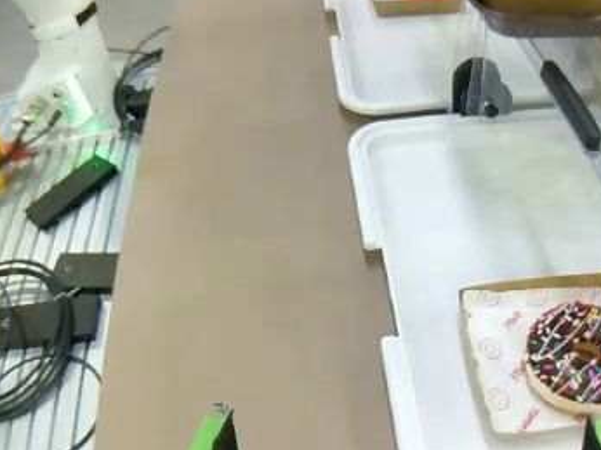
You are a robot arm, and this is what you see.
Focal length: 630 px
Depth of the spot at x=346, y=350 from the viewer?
504 mm.
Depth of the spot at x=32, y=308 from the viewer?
755 mm.
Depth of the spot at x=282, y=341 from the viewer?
519 mm.
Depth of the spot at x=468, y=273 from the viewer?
534 mm.
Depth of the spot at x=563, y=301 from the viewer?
476 mm.
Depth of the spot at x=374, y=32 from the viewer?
855 mm.
